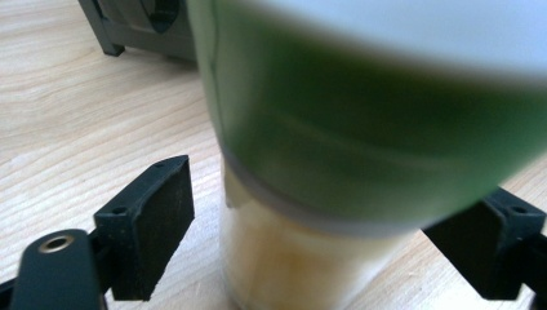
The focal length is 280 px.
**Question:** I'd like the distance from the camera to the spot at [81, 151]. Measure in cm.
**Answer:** approximately 15.2 cm

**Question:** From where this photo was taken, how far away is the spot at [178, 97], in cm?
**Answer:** approximately 18.3 cm

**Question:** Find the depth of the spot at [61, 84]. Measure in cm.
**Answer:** approximately 18.1 cm

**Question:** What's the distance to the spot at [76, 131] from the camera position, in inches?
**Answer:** approximately 6.3 in

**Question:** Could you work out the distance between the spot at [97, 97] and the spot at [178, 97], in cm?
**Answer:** approximately 5.0 cm

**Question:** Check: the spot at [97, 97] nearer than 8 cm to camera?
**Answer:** no

